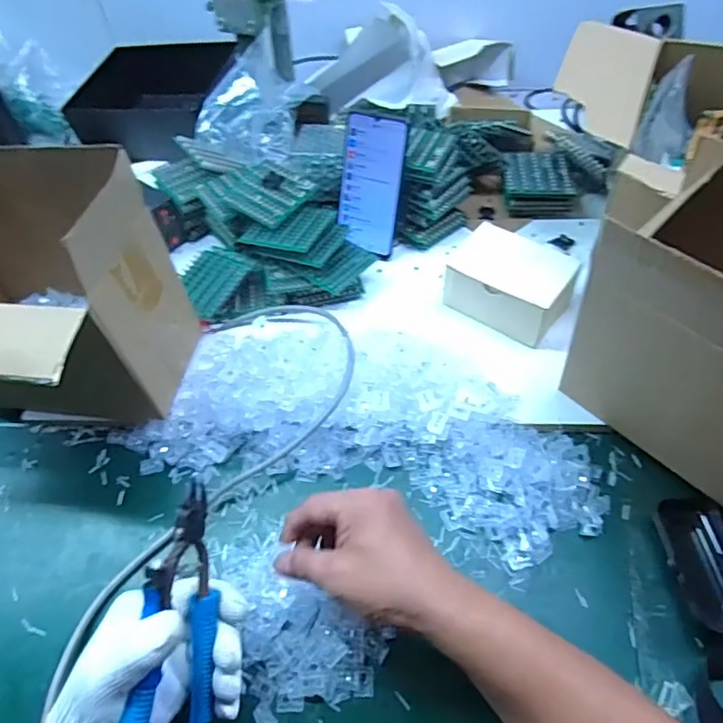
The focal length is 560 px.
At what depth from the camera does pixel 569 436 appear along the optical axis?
551 mm

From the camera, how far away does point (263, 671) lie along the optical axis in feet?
1.457

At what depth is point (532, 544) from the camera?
49.5cm

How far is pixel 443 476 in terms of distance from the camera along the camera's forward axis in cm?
53.5

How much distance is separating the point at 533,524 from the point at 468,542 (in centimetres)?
5.9

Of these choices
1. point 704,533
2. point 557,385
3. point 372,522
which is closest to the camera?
point 372,522

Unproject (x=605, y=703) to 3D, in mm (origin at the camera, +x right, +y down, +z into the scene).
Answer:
(152, 212, 349)

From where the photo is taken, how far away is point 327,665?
0.435 m

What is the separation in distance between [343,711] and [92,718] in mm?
179

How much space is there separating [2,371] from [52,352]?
4.1 cm

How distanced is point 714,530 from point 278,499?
0.383 meters

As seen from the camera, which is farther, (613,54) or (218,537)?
(613,54)

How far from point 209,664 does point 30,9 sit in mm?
1031

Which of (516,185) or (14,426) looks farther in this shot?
(516,185)

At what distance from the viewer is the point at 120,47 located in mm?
931

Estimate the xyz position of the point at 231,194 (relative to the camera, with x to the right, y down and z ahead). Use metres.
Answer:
(-0.154, -0.198, 0.669)

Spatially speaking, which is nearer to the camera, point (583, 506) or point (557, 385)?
point (583, 506)

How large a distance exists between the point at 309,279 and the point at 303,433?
0.186 m

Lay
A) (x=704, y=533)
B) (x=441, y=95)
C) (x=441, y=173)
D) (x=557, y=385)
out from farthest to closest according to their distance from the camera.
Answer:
(x=441, y=95), (x=441, y=173), (x=557, y=385), (x=704, y=533)

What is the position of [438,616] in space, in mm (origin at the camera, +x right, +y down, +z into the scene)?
(50, 166, 367)

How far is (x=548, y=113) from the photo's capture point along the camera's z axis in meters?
0.887

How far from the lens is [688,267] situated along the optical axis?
1.220 ft

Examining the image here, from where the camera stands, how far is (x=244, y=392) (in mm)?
555
